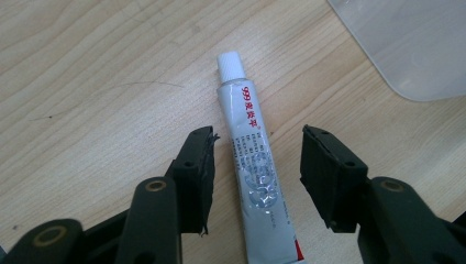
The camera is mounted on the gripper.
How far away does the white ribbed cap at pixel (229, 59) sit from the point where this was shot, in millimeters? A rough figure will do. 132
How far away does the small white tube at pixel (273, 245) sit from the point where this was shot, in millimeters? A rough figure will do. 116
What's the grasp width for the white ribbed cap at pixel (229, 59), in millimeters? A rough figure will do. 13
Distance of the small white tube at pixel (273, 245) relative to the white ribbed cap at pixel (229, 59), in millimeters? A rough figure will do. 100
